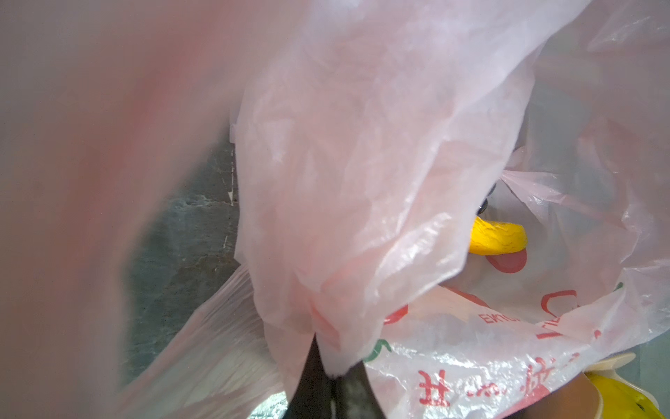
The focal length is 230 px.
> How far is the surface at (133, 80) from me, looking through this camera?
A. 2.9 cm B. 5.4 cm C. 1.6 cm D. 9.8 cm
D
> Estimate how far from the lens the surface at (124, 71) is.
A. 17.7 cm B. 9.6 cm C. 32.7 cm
B
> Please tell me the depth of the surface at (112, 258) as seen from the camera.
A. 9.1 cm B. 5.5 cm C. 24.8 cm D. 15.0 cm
A
